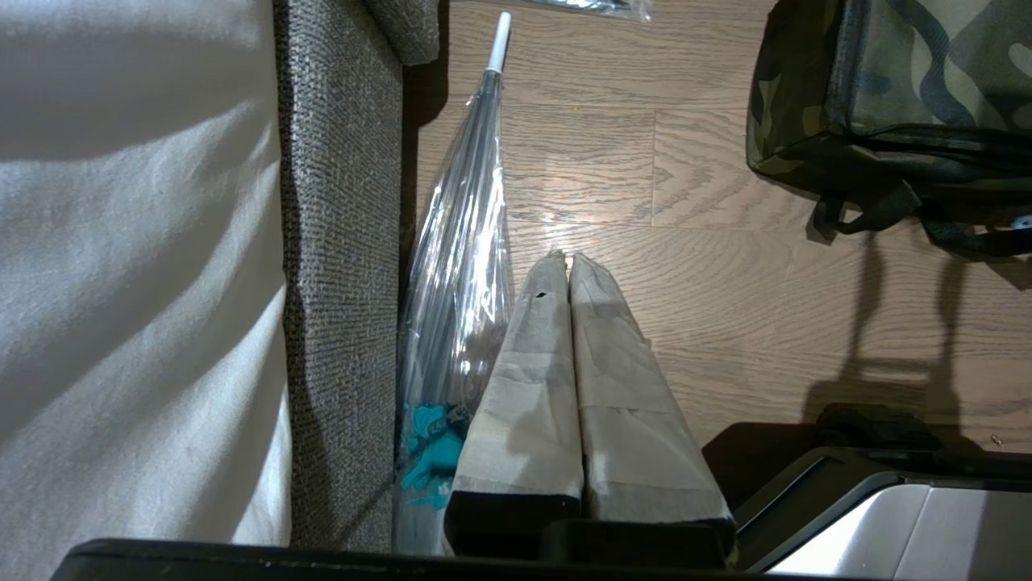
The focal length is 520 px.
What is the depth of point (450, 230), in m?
0.554
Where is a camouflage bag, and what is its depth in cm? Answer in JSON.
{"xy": [890, 99], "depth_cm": 41.3}
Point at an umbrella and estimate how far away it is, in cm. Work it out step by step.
Position in the image: (460, 275)
Endpoints: (410, 274), (510, 293)
Size in pixels = √((510 − 410)² + (293 − 274)²) = 102 px
Physical size ≈ 10.9 cm
Depth = focal length × physical size / size in pixels = 520 × 10.9 / 102 = 55.6 cm
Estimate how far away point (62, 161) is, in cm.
13.7
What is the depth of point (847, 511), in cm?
33.3
